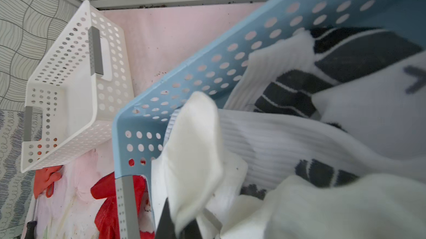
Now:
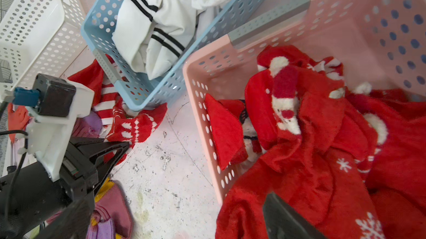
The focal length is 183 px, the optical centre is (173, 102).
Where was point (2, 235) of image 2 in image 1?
out of view
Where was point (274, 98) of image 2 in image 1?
out of view
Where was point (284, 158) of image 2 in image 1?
out of view
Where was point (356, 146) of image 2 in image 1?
out of view
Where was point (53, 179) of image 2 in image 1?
out of view
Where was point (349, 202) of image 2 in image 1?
out of view
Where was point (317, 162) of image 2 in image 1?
out of view
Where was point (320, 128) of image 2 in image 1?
out of view
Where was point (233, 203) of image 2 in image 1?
out of view
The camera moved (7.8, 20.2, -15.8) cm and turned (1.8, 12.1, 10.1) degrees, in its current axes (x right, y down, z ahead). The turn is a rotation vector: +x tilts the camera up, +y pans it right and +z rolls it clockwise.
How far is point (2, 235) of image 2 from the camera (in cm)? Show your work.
In image 1: out of view, so can't triangulate
Estimated depth ≈ 15.3 cm
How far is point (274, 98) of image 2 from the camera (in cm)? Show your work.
In image 1: out of view, so can't triangulate
Estimated depth ≈ 18.3 cm
